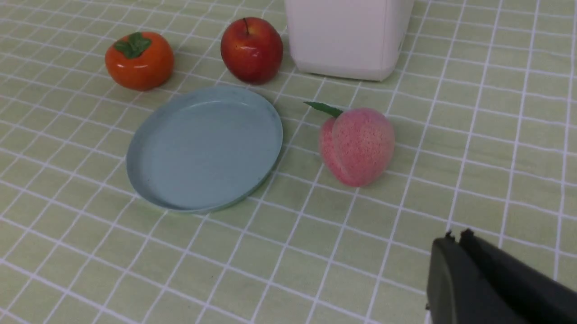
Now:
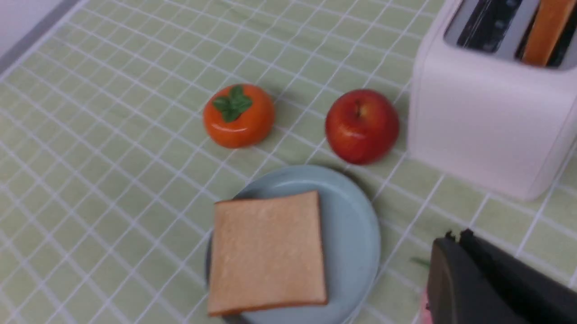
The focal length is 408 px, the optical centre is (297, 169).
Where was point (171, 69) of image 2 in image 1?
[64, 46]
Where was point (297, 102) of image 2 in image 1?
[194, 53]
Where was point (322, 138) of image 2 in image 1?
[221, 73]
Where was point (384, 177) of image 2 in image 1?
[278, 90]
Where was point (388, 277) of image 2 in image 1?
[292, 153]
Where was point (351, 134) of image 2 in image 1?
[244, 47]
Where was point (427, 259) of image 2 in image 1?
[320, 134]
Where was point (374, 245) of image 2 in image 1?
[277, 131]
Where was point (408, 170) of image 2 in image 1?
[295, 82]
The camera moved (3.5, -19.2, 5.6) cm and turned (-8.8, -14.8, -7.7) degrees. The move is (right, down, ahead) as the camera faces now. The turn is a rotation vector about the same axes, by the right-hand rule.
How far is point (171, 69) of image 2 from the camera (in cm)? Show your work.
Match in image 1: (64, 46)
Lens distortion: small
With the camera's turn undone = (64, 46) rotated by (8.8, 14.8, 7.7) degrees = (200, -33)
Disparity in y = -33 - 69 = -102 px
Pixels from centre = -33 - 169 = -202 px
Depth = (focal length * move down - pixels from centre * move ahead) / disparity = (408 * (-19.2) - (-202) * 5.6) / (-102) = (-7833.6 - (-1131.2)) / (-102) = -6702.4 / (-102) = 65.7 cm
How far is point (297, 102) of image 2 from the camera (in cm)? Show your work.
Match in image 1: (194, 53)
Lens distortion: small
With the camera's turn undone = (194, 53) rotated by (8.8, 14.8, 7.7) degrees = (320, -21)
Disparity in y = -21 - 102 = -123 px
Pixels from centre = -21 - 169 = -190 px
Depth = (focal length * move down - pixels from centre * move ahead) / disparity = (408 * (-19.2) - (-190) * 5.6) / (-123) = (-7833.6 - (-1064)) / (-123) = -6769.6 / (-123) = 55.0 cm
